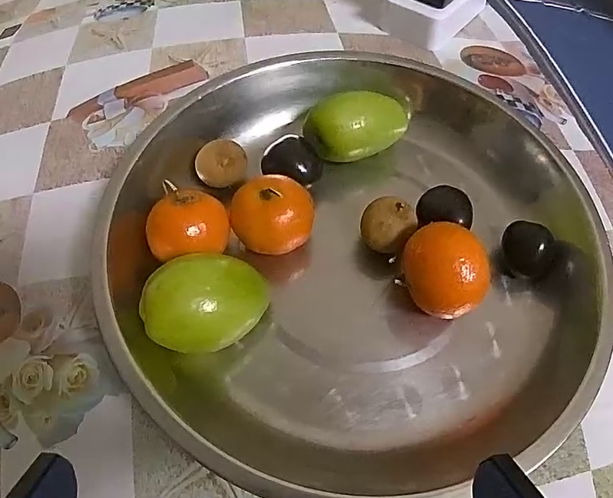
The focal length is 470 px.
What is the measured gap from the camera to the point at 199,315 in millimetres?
166

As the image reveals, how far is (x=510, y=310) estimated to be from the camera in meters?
0.206

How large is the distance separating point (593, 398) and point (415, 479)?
0.078m

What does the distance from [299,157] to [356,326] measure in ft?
0.275

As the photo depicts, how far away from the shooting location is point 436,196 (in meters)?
0.215

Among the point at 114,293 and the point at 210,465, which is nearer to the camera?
the point at 210,465

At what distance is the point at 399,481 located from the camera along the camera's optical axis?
0.486ft

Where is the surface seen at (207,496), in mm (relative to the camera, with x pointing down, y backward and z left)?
(94, -159, 37)

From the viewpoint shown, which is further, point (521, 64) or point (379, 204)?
point (521, 64)

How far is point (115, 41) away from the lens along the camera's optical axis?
1.020 ft

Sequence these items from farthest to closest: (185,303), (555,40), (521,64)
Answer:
(555,40), (521,64), (185,303)

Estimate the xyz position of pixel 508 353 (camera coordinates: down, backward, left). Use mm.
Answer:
(44, -194, -91)

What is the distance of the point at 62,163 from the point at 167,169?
0.080 m

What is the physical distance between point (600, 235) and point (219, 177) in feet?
0.606

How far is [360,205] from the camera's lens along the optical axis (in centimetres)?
23.4

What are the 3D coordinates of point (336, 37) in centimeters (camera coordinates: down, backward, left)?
(-15.3, -31.4, -2.3)

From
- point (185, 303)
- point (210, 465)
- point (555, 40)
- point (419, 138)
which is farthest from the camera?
point (555, 40)

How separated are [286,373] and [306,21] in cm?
26.0

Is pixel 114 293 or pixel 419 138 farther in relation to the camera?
pixel 419 138

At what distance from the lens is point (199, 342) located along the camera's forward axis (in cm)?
16.8

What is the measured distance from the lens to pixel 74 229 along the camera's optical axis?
0.224 metres

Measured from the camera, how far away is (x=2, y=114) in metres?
0.276

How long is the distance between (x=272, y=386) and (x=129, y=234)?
9.0 centimetres
